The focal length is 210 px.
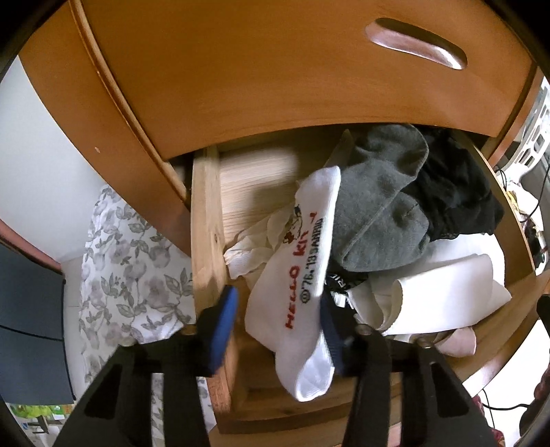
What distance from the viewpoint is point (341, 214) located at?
0.124 metres

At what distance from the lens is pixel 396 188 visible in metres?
0.127

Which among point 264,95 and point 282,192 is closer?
point 264,95

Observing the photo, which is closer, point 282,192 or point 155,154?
point 155,154

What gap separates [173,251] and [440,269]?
16.81 inches

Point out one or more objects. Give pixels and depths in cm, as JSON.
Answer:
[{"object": "white printed sock", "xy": [303, 285], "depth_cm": 11.6}]

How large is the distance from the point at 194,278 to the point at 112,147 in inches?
4.01

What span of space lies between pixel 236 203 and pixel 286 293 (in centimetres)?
13.0

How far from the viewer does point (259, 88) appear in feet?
0.314

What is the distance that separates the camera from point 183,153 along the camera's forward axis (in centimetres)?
12.6

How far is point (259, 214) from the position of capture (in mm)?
216

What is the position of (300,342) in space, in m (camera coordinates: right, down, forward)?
(0.014, 0.057, 0.103)

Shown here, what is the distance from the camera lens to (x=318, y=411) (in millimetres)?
91

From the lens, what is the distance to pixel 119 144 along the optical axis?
0.095m

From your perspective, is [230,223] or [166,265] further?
[166,265]

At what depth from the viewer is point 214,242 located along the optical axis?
163 mm

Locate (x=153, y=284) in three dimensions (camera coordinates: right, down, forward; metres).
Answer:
(-0.244, 0.097, 0.369)

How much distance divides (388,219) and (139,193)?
0.177 metres
